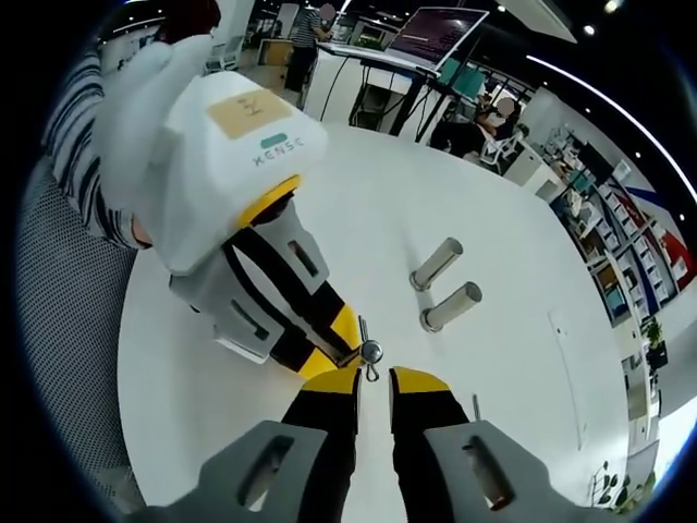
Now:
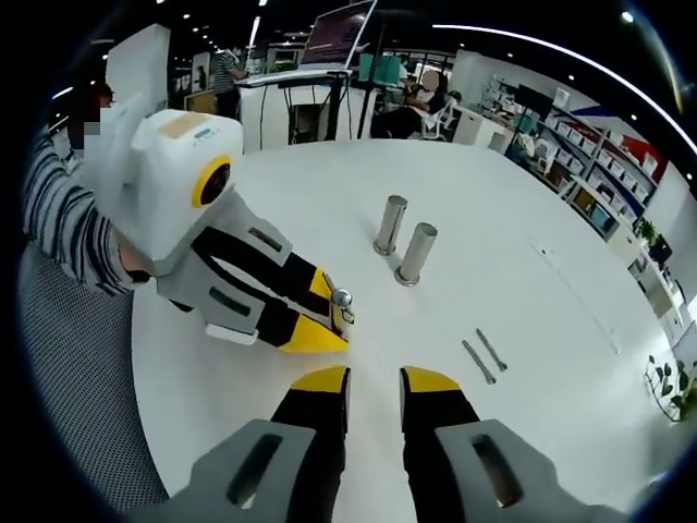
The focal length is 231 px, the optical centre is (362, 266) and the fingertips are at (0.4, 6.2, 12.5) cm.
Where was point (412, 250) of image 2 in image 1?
[450, 303]
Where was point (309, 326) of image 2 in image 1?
[321, 360]
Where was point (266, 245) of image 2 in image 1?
[301, 265]
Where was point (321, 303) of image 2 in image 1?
[339, 342]
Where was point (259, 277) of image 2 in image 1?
[289, 294]
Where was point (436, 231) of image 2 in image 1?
[480, 296]
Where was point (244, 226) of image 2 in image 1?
[285, 235]
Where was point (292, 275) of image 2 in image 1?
[318, 306]
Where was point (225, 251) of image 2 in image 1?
[260, 257]
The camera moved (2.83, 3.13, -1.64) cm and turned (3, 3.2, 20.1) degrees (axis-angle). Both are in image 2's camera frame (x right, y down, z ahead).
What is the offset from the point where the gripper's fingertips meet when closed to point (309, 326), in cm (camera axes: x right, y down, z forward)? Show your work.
Same point in image 1: (321, 360)
Lens distortion: too large to triangulate
Depth by eye: about 13.8 cm
Right of the camera: about -3.3 cm
Down from the camera: about 3.8 cm
Offset = (right, down, depth) - fingertips = (-3.3, 3.8, 13.8) - (0.4, 6.2, 12.5) = (-3.7, -2.4, 1.3) cm
Between the fingers? no
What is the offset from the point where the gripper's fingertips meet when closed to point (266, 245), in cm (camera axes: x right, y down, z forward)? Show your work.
Same point in image 1: (301, 265)
Lens distortion: small
Corrected for the turn = (301, 265) rotated by (-3, -3.2, -20.1) degrees = (293, 301)
Shift in y = 301 - 245 = 56 px
Pixels from centre = 301 - 266 = 35 px
Depth = (focal length * move down - pixels from centre * move ahead) / shift = (231 * 3.13 - 35 * (-1.64)) / 56 = (723.03 - (-57.4)) / 56 = 780.43 / 56 = 13.9 cm
Right of the camera: about -6.2 cm
Down from the camera: about -1.3 cm
Offset = (right, down, depth) - fingertips = (-6.2, -1.3, 13.9) - (0.4, 6.2, 12.5) = (-6.6, -7.5, 1.4) cm
Between the fingers? no
